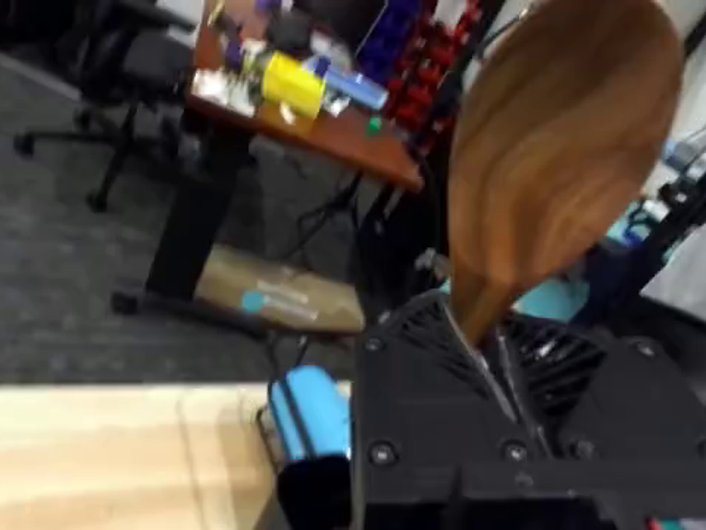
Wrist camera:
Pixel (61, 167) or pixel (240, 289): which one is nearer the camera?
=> Pixel (240, 289)
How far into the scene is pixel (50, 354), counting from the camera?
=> 1.45 metres
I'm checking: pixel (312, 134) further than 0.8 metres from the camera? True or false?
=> True
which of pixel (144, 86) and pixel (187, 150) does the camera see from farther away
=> Pixel (187, 150)
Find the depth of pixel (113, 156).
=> 2.13 metres
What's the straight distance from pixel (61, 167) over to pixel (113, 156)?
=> 0.21 metres
